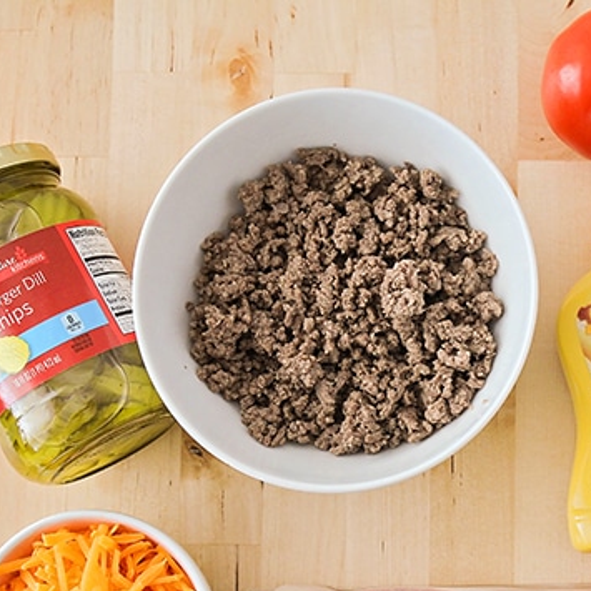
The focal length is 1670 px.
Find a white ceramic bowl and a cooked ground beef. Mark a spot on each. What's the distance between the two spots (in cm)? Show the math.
White ceramic bowl: pixel (213, 208), depth ≈ 71.1 cm
Cooked ground beef: pixel (345, 305), depth ≈ 69.8 cm
Difference across the image ≈ 7.1 cm
Depth difference = 71.1 - 69.8 = 1.3 cm
Straight-line distance = √(difference across the image² + depth difference²) = √(7.1² + 1.3²) = 7.2 cm
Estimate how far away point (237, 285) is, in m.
0.704
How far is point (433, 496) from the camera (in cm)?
75.5
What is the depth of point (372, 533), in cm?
75.5
